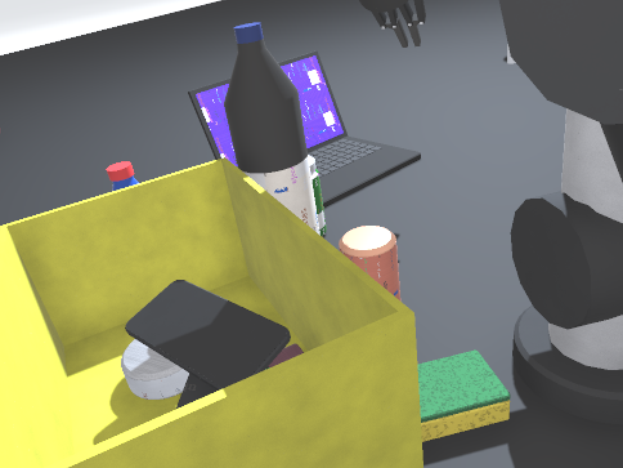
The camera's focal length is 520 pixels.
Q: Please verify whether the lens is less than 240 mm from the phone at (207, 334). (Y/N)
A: N
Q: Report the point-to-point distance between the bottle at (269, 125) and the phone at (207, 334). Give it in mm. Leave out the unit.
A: 246
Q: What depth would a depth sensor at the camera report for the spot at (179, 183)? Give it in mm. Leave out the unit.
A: 615
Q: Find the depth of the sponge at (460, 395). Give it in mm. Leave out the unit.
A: 445
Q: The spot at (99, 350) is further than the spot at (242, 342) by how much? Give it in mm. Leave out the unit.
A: 158
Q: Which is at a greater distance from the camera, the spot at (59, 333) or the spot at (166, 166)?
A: spot at (166, 166)
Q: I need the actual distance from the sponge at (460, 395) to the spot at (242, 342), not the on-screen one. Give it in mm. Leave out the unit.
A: 189
